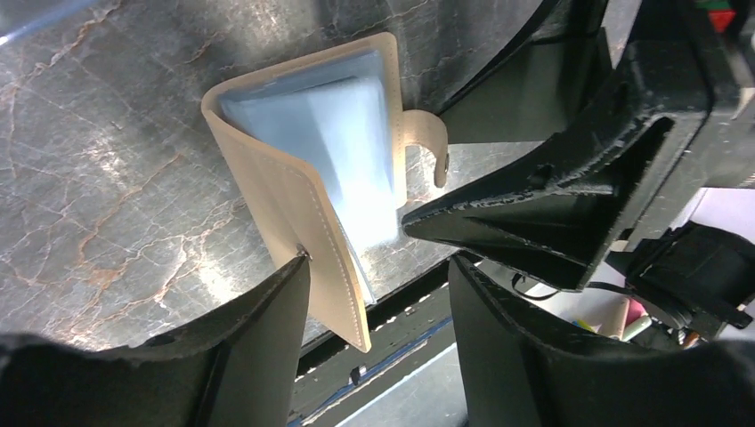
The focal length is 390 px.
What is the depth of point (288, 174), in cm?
12.4
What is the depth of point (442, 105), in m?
0.198
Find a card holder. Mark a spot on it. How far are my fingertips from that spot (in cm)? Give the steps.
Where the fingertips would meet: pixel (378, 262), depth ≈ 14.9 cm
Card holder: pixel (284, 124), depth ≈ 16.5 cm
Forward = object depth − fingertip depth = 16.5 − 14.9 = 1.6 cm
Right of the fingertips ≈ -4.0 cm
Down from the fingertips ≈ -5.7 cm
Total distance = √(forward² + right² + down²) = √(1.6² + (-4.0)² + (-5.7)²) = 7.1 cm
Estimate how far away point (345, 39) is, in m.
0.164
